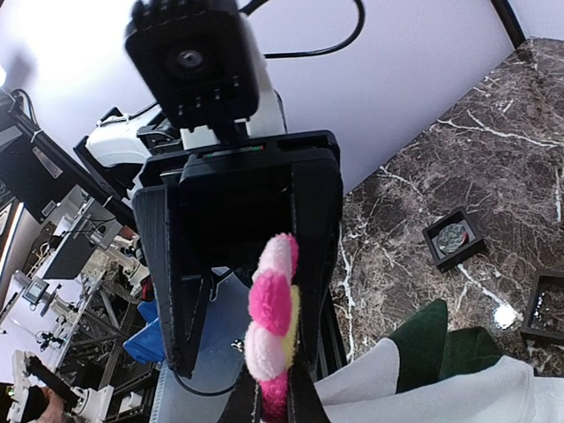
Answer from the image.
Operator: Can you estimate how far point x=213, y=17 is from point x=501, y=343? [metres]
Robot: 0.346 meters
Operator: What's the distance from my viewpoint to point x=501, y=343? [metres]
Robot: 0.224 meters
Operator: How far from point x=110, y=355 is point x=342, y=222? [metres]
Robot: 3.398 meters
Operator: What distance separates point x=285, y=14 from the camera? [metres]
Robot: 0.494 meters
Operator: Next: depth of point x=157, y=236 minus depth of point x=213, y=17. [metres]
Robot: 0.045 meters
